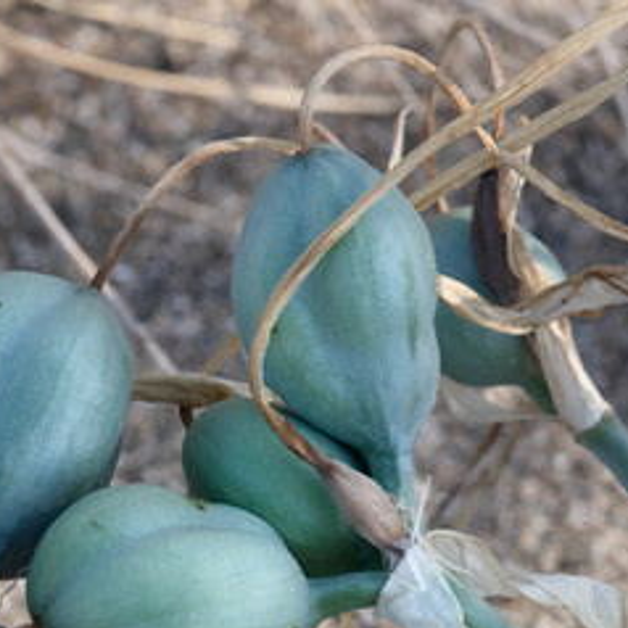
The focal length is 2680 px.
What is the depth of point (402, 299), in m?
0.32
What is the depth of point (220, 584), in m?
0.30
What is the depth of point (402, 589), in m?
0.31
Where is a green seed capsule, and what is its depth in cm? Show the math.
Pixel: (344, 310)
Endpoints: (302, 154), (399, 494)
Apparent size = sqrt((399 - 302)^2 + (494 - 154)^2) = 354 px
Real size ≈ 4.2 cm
Distance from the camera = focal length * real size / apparent size = 2680 * 4.2 / 354 = 31.8 cm
